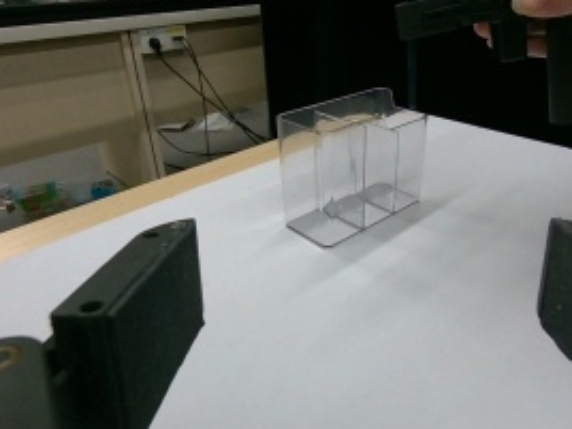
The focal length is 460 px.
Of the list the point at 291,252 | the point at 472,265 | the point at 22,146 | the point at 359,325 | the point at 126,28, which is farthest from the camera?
the point at 22,146

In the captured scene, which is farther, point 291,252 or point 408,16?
point 291,252

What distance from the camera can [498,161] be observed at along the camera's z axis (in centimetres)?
51.9

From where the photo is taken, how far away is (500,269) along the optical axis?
33.9cm

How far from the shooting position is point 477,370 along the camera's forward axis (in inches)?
10.19

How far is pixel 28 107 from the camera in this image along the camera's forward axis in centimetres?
140.9

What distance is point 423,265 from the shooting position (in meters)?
0.35

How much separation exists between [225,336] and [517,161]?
1.321 feet

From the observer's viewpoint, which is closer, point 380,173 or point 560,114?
point 560,114

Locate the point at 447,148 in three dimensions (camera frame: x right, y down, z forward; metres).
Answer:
(0.202, -0.082, 0.558)

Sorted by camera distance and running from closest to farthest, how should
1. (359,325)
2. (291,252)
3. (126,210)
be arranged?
1. (359,325)
2. (291,252)
3. (126,210)

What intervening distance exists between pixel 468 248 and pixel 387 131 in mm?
117

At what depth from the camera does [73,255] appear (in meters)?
0.40

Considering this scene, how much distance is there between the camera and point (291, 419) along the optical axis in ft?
0.80

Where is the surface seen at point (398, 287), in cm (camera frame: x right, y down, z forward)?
(8.2, 5.3, 33.0)

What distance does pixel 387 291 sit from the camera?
0.33 m

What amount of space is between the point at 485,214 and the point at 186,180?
1.116 feet

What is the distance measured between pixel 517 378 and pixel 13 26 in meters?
1.37

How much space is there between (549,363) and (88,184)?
2.02 meters

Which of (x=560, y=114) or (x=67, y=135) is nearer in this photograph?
(x=560, y=114)

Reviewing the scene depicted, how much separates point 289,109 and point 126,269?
1420 mm

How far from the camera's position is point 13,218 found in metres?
1.84

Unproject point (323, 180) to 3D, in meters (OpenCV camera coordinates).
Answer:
(0.029, -0.026, 0.348)
